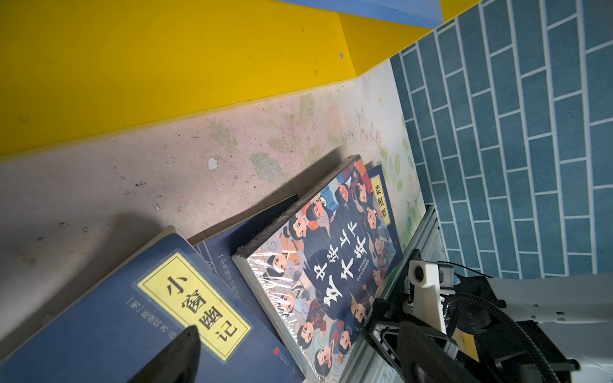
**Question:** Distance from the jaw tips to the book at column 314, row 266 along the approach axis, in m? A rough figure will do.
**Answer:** 0.13 meters or so.

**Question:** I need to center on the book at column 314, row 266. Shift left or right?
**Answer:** The book at column 314, row 266? right.

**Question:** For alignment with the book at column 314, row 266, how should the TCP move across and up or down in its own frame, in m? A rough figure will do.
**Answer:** Go 0.02 meters to the right and 0.07 meters down.

